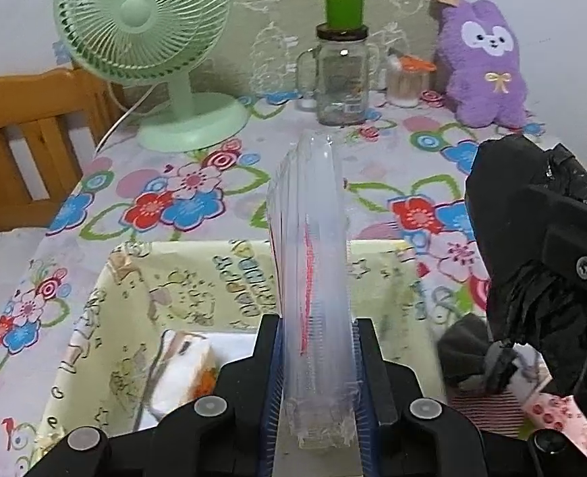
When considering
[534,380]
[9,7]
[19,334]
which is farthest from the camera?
[9,7]

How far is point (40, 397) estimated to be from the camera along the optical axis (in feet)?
0.914

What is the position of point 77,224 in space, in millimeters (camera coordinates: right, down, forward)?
(-257, -15, 447)

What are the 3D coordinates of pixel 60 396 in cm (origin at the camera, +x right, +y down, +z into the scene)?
(-12.2, 8.3, 18.2)

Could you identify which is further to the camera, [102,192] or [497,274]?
[102,192]

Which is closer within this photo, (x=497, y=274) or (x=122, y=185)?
(x=497, y=274)

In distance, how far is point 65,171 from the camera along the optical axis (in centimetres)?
74.3

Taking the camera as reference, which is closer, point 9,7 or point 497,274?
point 497,274

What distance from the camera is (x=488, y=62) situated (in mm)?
529

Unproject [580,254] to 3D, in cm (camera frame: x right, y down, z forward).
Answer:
(6.2, 0.4, 7.4)

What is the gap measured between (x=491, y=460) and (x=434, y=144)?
1.704 feet

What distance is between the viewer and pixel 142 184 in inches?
19.62

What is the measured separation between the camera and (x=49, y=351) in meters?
0.315

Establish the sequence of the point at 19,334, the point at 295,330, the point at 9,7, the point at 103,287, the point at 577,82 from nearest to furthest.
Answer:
the point at 295,330, the point at 103,287, the point at 19,334, the point at 9,7, the point at 577,82

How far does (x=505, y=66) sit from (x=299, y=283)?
0.587 m

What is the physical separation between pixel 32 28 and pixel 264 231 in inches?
23.33

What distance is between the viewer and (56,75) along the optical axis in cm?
60.4

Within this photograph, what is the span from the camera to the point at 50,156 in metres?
0.720

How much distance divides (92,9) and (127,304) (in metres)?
0.339

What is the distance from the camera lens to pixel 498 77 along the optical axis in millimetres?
530

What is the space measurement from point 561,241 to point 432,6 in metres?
0.655

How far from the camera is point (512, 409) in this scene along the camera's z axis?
0.831 feet

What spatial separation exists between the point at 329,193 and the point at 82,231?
0.399m
